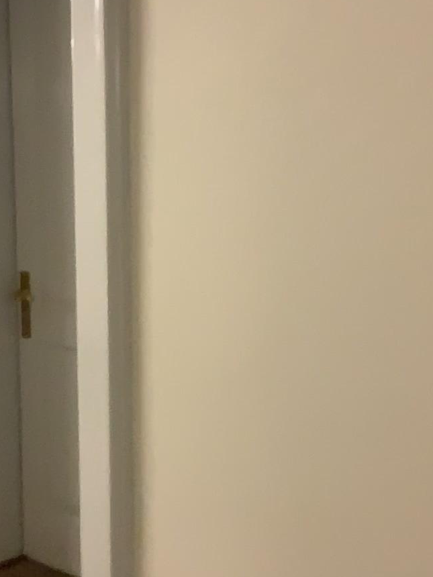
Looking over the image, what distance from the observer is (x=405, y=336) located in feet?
6.77

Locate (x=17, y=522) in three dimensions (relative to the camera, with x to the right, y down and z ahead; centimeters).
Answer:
(-71, 84, 385)

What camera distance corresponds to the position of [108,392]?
2534 millimetres

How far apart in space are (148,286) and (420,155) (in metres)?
0.75

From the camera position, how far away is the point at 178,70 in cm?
235

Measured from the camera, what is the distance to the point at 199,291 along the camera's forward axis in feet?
7.82

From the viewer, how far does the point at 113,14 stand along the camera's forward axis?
2.41m

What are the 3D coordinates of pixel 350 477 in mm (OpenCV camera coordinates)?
(265, 377, 2178)

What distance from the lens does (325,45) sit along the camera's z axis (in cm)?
211

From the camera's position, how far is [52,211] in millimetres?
3602

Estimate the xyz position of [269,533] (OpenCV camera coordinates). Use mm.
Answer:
(112, 523, 2328)

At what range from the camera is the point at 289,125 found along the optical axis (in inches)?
85.9

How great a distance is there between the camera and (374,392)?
2.12 metres
